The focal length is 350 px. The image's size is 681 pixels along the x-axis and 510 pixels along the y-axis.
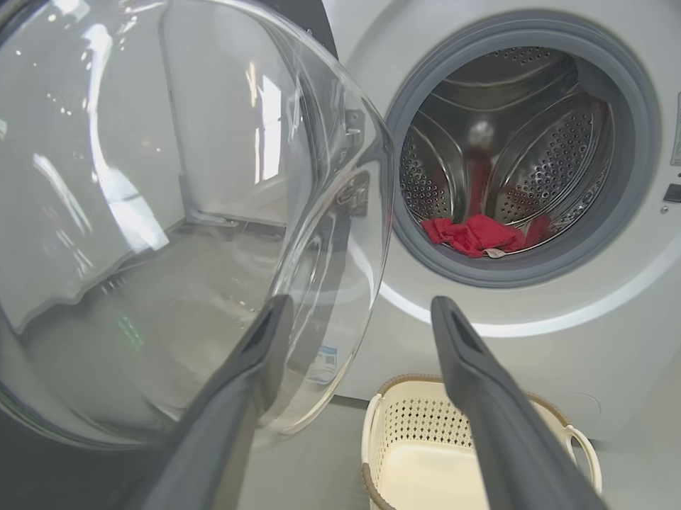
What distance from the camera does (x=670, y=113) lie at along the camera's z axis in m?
0.327

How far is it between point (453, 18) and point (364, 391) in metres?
0.528

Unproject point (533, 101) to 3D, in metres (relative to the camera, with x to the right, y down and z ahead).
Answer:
(0.346, -0.277, 0.600)

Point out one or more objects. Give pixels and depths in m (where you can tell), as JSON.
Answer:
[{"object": "clothes", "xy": [479, 233], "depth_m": 0.499}, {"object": "door", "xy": [126, 212]}]

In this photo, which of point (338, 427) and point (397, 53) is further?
point (338, 427)

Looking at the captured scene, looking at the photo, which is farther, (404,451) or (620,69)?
(404,451)

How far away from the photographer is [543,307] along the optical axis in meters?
0.454

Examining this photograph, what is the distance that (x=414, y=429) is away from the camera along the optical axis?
54.6 centimetres

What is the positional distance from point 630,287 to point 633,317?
1.67 inches

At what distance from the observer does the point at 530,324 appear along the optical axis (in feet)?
1.528

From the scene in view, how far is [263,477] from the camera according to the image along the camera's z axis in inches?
18.12

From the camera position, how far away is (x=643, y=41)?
0.315 metres

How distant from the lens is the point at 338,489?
1.505 feet

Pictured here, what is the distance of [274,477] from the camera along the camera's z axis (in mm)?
462

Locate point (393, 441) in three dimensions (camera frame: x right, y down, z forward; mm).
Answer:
(85, 299, 533)

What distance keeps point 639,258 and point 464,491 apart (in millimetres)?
394

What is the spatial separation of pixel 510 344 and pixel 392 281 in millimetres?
195
